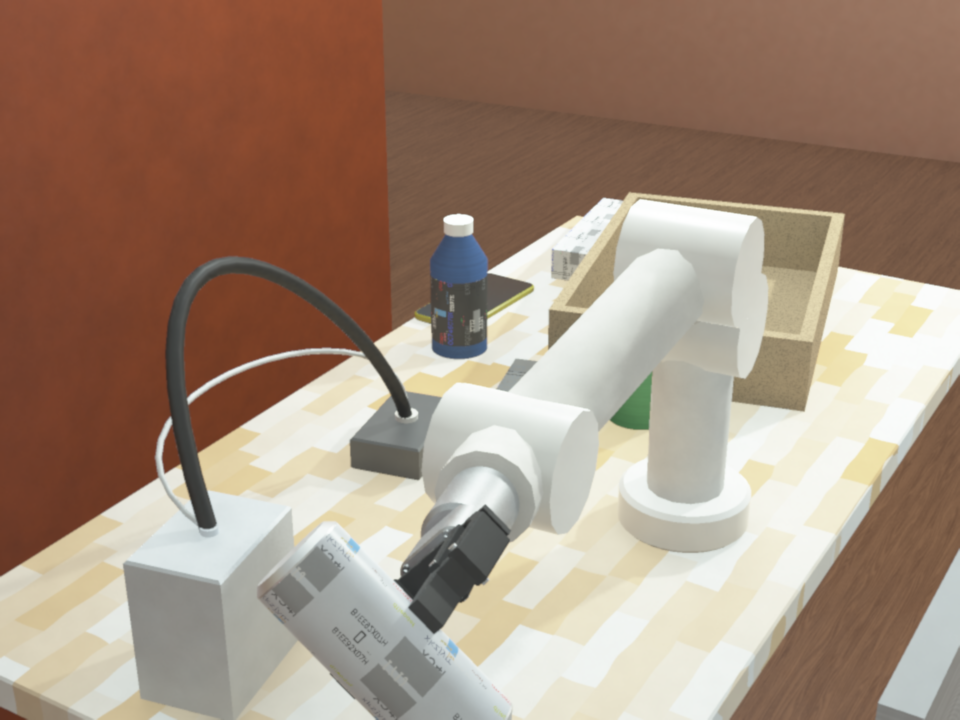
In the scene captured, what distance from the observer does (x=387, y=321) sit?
2.118 m

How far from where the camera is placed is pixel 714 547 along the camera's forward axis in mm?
1136

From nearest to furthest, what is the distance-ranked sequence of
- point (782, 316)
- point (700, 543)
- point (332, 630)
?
1. point (332, 630)
2. point (700, 543)
3. point (782, 316)

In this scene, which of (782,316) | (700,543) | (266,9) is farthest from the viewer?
(266,9)

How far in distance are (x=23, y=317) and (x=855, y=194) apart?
339.4 centimetres

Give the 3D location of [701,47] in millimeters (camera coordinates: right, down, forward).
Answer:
(783, -1104, 4936)

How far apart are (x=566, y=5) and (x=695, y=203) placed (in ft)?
11.733

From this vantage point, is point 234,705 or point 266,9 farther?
point 266,9

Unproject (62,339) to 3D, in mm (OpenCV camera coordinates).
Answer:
(-462, -23, 1545)

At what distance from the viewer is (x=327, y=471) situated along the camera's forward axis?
1.259m

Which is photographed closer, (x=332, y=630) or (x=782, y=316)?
(x=332, y=630)

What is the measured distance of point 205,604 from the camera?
2.995 feet

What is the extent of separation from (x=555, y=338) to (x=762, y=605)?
423 mm

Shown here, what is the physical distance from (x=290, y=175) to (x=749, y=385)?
741 mm

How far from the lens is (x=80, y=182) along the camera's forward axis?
4.974 ft

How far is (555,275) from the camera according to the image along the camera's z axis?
5.475 ft

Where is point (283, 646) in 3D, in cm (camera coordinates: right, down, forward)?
(-14.2, 20.7, 100.8)

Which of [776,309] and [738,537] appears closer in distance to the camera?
[738,537]

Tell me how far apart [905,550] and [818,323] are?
4.342 ft

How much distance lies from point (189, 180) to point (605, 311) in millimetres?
834

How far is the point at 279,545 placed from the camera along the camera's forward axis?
97.7cm

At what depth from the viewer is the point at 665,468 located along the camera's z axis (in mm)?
1136

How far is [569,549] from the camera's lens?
3.753 feet
